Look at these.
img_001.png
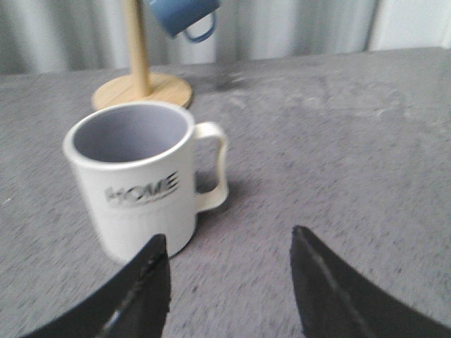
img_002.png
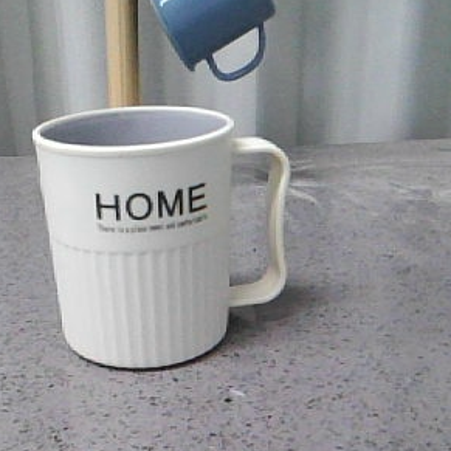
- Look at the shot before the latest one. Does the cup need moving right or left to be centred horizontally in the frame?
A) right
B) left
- A) right
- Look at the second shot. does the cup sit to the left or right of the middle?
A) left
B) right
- A) left
